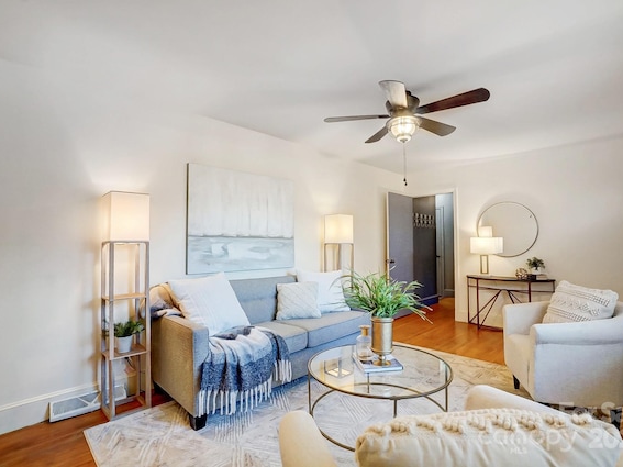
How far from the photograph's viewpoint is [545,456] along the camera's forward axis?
0.55 m

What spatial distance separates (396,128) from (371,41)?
70 cm

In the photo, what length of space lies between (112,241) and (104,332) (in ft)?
2.44

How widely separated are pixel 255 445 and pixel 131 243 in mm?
1696

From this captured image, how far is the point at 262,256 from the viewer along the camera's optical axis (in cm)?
356

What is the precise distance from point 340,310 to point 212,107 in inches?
93.0

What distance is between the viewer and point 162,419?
7.44 feet

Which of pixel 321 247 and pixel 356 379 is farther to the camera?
pixel 321 247

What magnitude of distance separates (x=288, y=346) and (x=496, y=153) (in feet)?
12.8

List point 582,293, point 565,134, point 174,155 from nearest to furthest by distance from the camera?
point 582,293 < point 174,155 < point 565,134

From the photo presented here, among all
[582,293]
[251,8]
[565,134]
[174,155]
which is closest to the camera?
[251,8]

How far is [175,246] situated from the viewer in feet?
9.82

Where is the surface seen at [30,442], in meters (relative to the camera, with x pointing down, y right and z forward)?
(1.28, -1.73, 2.04)

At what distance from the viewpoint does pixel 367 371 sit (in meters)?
1.99

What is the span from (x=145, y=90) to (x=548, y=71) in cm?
312

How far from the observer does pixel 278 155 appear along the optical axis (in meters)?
3.85

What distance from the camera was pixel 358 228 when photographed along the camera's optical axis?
4.91 m

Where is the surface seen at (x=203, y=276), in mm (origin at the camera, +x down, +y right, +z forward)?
(412, -1033, 3150)

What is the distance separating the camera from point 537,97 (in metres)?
2.75

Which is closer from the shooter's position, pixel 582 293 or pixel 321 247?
pixel 582 293

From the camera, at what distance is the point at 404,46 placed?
2057 millimetres

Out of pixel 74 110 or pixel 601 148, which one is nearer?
pixel 74 110

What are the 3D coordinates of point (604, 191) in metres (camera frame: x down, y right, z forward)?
(-0.51, 3.58, 3.85)
